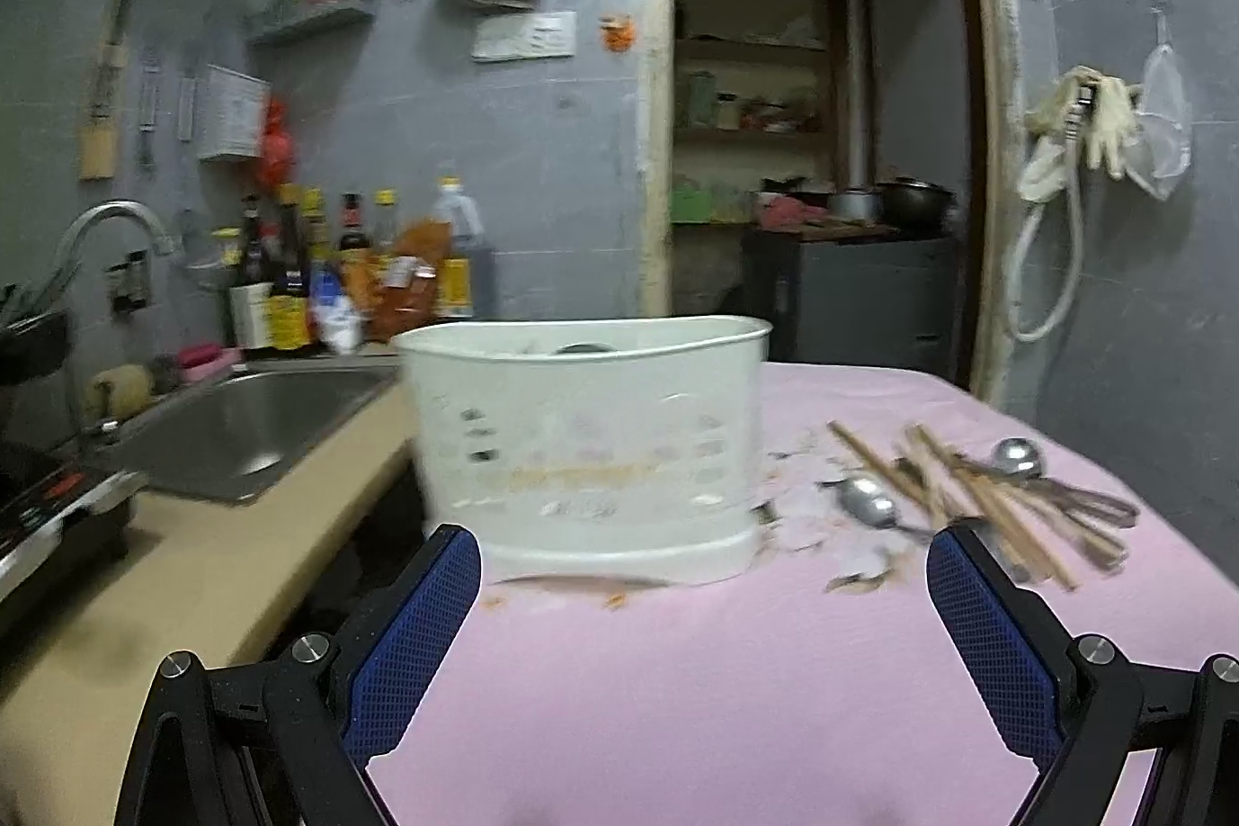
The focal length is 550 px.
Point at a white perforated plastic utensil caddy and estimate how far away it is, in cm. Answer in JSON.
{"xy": [588, 452], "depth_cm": 24.7}
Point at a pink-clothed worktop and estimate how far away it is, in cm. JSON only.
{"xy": [696, 740], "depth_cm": 17.5}
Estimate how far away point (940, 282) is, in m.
1.401
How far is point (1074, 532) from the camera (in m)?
0.287
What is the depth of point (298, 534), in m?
0.276
